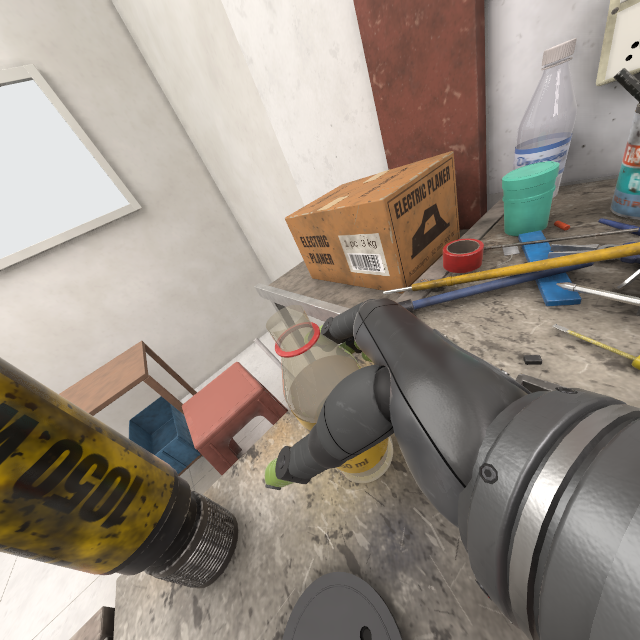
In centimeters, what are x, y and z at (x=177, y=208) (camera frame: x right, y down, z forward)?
(-91.2, -71.4, 153.7)

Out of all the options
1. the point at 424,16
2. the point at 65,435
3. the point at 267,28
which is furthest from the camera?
the point at 267,28

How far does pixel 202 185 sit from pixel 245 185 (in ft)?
1.469

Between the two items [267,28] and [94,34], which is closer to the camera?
[267,28]

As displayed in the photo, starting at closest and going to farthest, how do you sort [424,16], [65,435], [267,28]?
[65,435]
[424,16]
[267,28]

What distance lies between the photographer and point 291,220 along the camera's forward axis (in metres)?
0.620

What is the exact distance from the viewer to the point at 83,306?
1380mm

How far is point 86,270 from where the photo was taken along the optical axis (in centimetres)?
135.3

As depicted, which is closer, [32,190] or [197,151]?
[32,190]

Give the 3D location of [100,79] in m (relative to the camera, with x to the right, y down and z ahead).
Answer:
(-1.118, -1.225, 1.223)

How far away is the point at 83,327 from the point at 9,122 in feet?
3.246

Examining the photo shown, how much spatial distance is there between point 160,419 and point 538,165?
1.772 m

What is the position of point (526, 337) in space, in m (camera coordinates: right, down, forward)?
(0.210, 0.018, 0.245)

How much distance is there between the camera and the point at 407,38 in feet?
1.537

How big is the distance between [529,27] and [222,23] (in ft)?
3.073

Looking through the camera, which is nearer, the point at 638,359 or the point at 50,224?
the point at 638,359

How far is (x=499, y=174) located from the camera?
0.520 meters

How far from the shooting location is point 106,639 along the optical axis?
18.4 cm

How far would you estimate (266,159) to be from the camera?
1073mm

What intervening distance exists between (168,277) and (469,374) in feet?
6.142

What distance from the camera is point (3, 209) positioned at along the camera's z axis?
3.714ft

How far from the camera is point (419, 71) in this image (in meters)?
0.486

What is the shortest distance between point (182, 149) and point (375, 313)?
6.330ft
